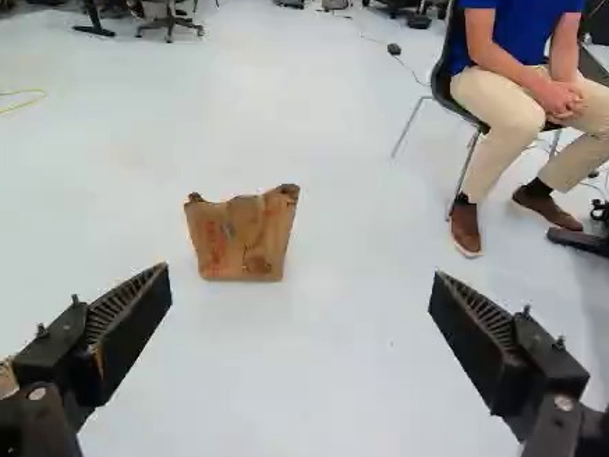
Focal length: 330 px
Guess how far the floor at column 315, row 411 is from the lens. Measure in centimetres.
87.2 cm
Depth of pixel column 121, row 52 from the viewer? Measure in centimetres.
268.8 cm
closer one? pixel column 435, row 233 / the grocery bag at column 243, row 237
The grocery bag at column 243, row 237
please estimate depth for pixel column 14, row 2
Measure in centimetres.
388.4 cm
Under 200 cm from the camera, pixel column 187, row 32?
No
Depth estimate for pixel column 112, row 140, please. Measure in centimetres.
171.0 cm
